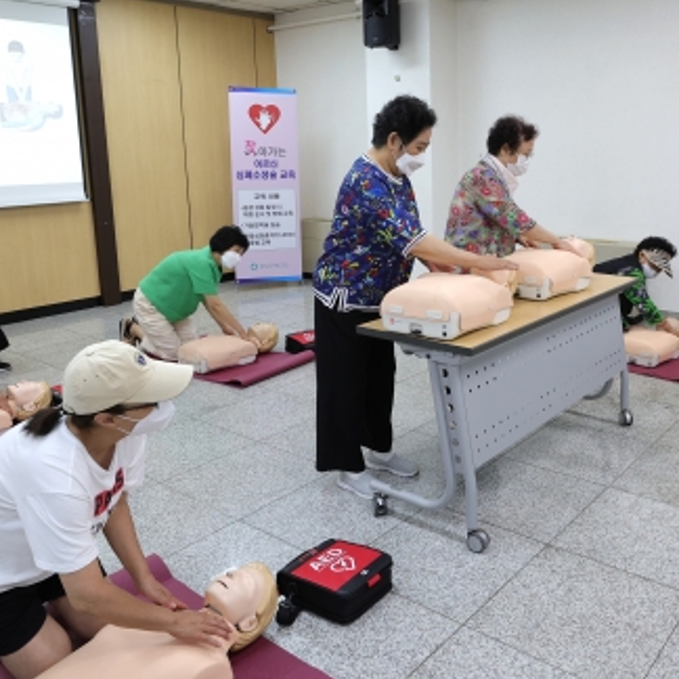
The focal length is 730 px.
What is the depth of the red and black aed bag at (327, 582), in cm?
216.6
